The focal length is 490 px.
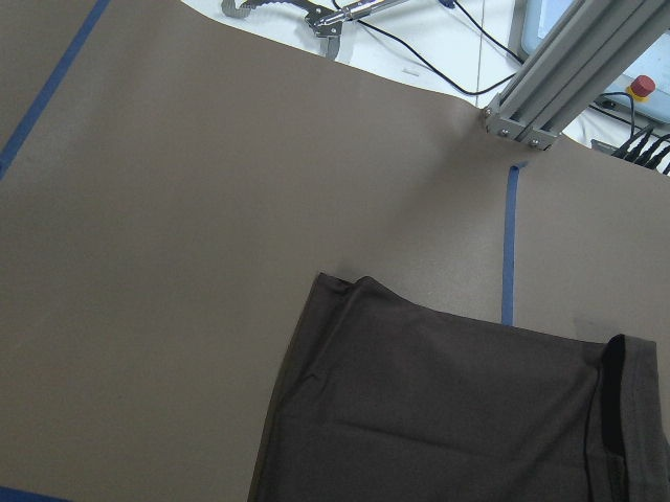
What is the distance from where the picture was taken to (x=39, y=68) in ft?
1.265

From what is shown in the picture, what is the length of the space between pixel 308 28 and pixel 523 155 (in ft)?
1.056

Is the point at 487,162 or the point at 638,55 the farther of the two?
the point at 487,162

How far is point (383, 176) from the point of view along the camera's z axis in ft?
1.392

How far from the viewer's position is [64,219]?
0.342 metres

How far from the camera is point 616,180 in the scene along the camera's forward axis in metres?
0.493

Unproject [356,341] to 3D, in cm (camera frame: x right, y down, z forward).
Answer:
(1.5, 6.4, 35.4)

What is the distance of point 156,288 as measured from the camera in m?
0.338

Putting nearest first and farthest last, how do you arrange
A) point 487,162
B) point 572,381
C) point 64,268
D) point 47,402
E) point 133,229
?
1. point 47,402
2. point 64,268
3. point 133,229
4. point 572,381
5. point 487,162

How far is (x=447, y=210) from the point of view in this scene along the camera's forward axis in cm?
42.5

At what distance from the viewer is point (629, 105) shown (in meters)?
0.670

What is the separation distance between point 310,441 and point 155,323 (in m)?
0.130

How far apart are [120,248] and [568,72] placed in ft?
1.227

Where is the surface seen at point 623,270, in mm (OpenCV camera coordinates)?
(265, 15, 448)

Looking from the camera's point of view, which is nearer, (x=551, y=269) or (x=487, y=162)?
(x=551, y=269)

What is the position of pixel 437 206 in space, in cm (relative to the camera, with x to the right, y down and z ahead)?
(8.9, -4.1, 42.5)

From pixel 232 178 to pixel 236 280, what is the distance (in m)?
0.087

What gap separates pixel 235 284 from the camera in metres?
0.352

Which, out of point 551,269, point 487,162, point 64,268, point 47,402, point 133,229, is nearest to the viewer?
point 47,402

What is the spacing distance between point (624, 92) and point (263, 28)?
0.496 metres

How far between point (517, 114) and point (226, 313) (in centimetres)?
31.5

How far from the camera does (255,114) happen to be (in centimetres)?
41.8

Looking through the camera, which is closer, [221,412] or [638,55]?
[221,412]
